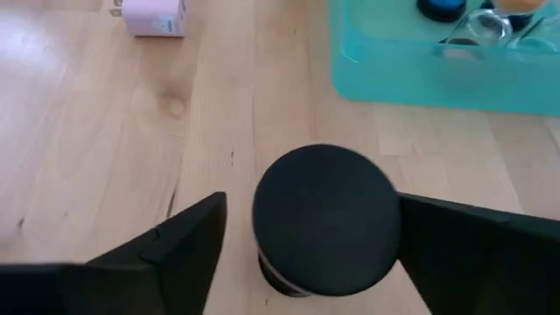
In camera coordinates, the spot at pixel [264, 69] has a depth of 23.7 cm.
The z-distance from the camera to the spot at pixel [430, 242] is 7.6 cm.
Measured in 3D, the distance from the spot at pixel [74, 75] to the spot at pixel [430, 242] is 26.7 cm.
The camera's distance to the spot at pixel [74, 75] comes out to 22.5 cm.
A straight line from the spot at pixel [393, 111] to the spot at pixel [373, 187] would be 15.7 cm long.
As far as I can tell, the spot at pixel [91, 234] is 17.3 cm from the camera.
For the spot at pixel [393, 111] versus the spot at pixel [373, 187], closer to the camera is the spot at pixel [373, 187].
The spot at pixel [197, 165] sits 19.6 cm from the camera.
